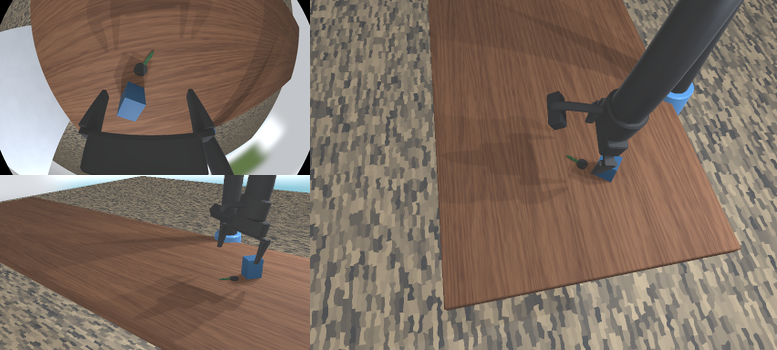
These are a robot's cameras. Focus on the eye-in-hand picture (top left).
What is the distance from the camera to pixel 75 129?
1060 mm

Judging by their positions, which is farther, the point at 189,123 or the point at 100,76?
the point at 189,123

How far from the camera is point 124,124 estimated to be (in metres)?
0.239

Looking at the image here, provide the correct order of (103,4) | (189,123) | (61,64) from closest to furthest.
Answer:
(103,4) < (61,64) < (189,123)

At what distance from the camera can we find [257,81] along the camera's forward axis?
24.7 centimetres

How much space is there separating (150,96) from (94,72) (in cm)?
11.9

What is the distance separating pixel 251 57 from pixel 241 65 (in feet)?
0.174

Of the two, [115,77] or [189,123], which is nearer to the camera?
[115,77]

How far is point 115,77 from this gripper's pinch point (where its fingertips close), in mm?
80

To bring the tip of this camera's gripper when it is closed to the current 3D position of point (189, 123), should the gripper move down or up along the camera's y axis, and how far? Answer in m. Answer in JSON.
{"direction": "down", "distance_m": 0.096}

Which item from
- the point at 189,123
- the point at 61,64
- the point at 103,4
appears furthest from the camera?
the point at 189,123

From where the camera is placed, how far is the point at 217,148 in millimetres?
234

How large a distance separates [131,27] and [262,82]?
48.6cm

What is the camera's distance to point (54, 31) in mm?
107

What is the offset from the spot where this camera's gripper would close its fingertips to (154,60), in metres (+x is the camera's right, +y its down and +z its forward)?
(0.009, -0.053, 0.042)

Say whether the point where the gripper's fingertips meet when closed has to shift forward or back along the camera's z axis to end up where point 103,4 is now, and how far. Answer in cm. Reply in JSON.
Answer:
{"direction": "back", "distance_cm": 1.9}

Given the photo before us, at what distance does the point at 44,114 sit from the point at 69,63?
410 mm

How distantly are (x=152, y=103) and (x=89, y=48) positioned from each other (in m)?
0.161

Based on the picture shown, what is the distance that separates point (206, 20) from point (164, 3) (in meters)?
0.079

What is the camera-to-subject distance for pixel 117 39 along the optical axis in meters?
0.145

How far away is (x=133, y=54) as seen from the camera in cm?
16.2

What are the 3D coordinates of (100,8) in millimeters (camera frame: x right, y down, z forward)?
(-85, -123, 114)

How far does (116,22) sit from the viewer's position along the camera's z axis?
13.1 centimetres

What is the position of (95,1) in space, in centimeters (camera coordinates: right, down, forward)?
(-9.5, -13.6, 10.5)

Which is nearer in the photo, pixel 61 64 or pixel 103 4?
pixel 103 4

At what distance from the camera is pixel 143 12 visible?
130 mm

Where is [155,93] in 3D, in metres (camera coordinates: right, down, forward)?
(0.000, 0.011, 0.205)
